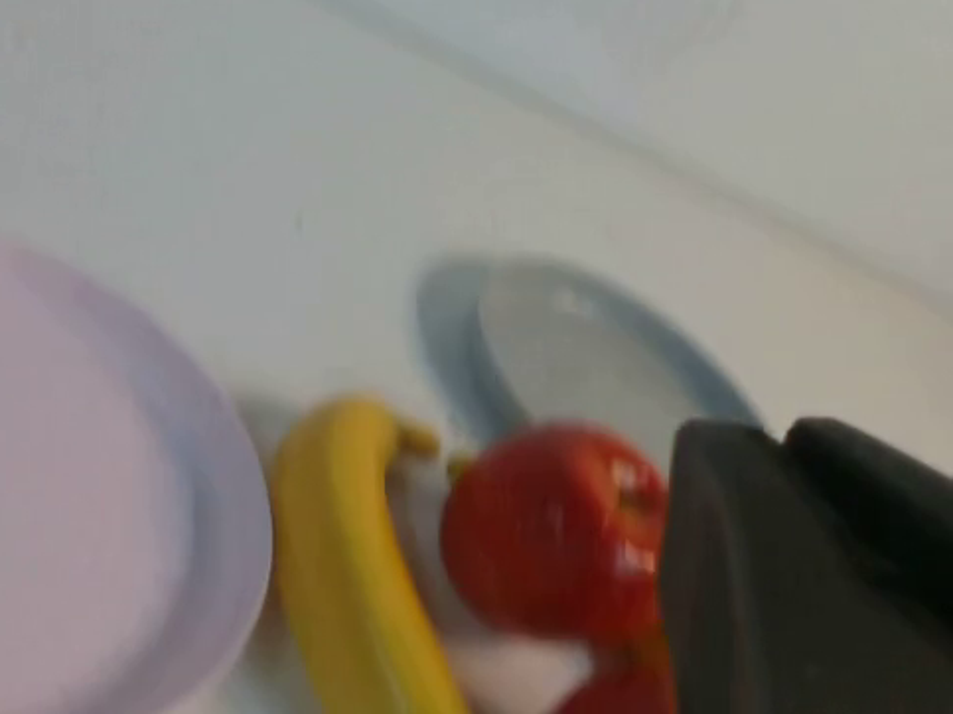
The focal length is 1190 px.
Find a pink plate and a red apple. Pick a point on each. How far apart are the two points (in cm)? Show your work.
Pink plate: pixel (77, 488), depth ≈ 36.3 cm
Red apple: pixel (551, 531), depth ≈ 35.8 cm
Offset across the image ≈ 14.3 cm
Depth offset = 36.3 − 35.8 = 0.5 cm
Distance = √(offset across the image² + depth offset²) = √(14.3² + 0.5²) = 14.3 cm
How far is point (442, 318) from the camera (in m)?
0.59
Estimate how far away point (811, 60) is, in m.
0.81
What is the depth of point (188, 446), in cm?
39.8
